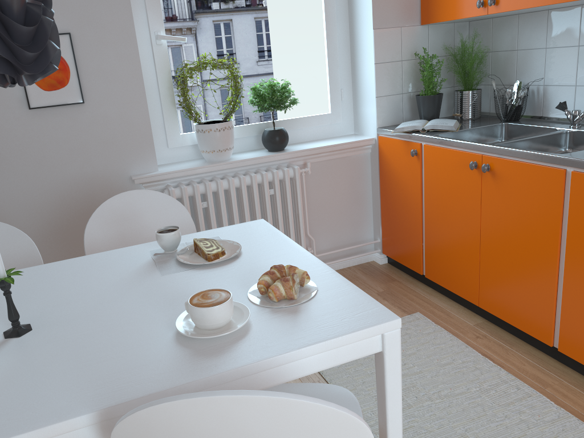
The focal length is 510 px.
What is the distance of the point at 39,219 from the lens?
98.3 inches

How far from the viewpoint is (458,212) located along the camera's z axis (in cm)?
245

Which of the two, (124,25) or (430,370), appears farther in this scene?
(124,25)

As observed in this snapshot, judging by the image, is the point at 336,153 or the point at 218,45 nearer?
the point at 218,45

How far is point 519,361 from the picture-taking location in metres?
2.12

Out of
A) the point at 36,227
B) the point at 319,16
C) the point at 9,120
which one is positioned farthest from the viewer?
the point at 319,16

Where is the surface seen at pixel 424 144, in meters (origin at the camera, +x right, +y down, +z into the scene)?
(0.76, -0.36, 2.61)

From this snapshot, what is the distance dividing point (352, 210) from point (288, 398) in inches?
98.8

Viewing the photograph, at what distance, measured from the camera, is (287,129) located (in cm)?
304

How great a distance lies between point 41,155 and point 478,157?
6.69ft

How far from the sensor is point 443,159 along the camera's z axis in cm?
248

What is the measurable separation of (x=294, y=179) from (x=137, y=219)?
111cm

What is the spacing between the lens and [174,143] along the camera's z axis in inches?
111

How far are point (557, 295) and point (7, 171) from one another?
97.7 inches

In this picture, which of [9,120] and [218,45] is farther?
[218,45]

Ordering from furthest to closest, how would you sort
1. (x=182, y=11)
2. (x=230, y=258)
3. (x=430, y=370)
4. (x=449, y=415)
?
(x=182, y=11), (x=430, y=370), (x=449, y=415), (x=230, y=258)

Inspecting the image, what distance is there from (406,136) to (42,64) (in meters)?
2.16

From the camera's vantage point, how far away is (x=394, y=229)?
3016 millimetres

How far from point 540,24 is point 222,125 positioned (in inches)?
67.7

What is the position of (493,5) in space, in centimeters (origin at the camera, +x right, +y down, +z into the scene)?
(103, -99, 241)

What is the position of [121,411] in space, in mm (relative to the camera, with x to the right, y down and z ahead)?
(-264, 336, 858)

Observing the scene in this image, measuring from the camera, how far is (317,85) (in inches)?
120

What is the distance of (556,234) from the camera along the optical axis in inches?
76.6
